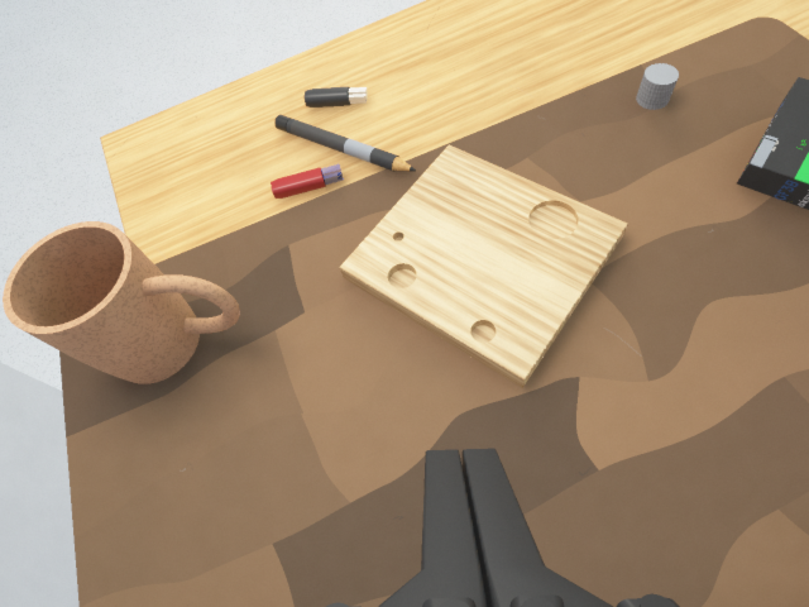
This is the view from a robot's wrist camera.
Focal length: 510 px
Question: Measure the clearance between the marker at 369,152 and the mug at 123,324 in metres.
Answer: ~0.162 meters

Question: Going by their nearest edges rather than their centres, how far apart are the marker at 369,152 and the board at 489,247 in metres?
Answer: ~0.012 meters

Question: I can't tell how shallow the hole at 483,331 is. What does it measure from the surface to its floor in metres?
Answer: ~0.008 meters

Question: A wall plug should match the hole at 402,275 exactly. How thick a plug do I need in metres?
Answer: ~0.019 meters

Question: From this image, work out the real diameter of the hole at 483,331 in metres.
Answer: ~0.015 meters

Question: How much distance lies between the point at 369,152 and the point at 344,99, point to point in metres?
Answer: ~0.072 meters

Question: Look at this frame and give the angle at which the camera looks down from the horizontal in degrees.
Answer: ~60 degrees

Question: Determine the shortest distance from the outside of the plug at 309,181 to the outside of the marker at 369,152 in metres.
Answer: ~0.014 meters

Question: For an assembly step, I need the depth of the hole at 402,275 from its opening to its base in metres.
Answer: ~0.008 meters

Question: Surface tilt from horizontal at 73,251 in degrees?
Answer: ~90 degrees

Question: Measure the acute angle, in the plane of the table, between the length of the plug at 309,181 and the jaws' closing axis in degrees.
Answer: ~12 degrees

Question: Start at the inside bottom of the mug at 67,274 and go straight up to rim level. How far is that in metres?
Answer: ~0.085 meters

